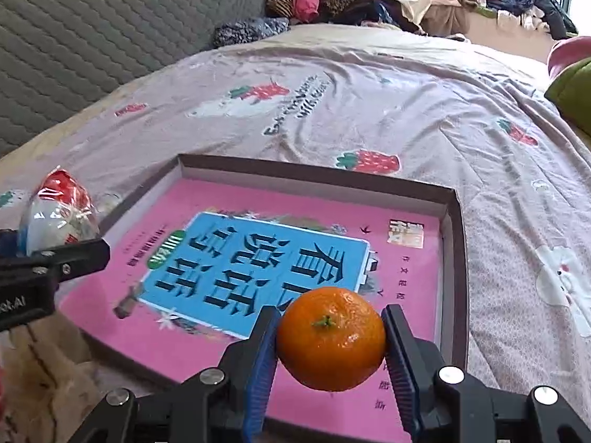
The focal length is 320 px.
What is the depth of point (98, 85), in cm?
65.4
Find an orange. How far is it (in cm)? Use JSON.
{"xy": [331, 340], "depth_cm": 9.7}
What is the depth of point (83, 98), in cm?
61.5
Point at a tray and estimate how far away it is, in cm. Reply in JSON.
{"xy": [454, 232], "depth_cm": 25.0}
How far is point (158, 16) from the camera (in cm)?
79.0
